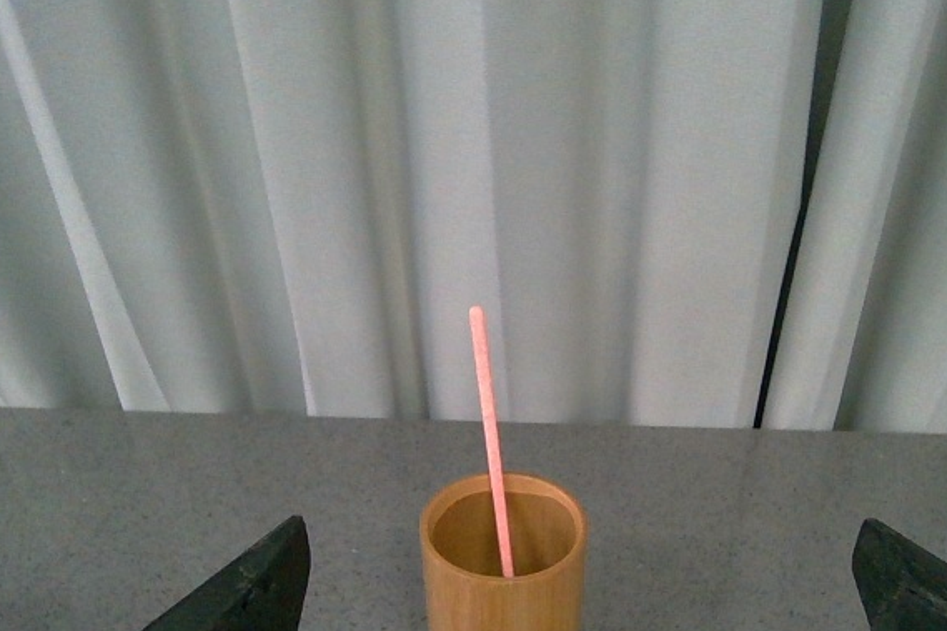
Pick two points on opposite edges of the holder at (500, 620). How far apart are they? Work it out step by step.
Physical span ≈ 7.5 cm
Edges: (428, 613), (580, 613)
Span in the image = 580 − 428 = 152 px
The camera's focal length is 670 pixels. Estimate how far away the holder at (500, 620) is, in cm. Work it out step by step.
Distance from the camera = focal length × physical span ÷ span in the image = 670 × 7.5 ÷ 152 = 33.1 cm
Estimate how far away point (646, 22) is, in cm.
49.0
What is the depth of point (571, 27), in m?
0.490
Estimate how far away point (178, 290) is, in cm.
61.2
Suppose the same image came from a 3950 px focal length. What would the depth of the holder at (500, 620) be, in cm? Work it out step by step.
Distance from the camera = focal length × physical span ÷ span in the image = 3950 × 7.5 ÷ 152 = 194.9 cm
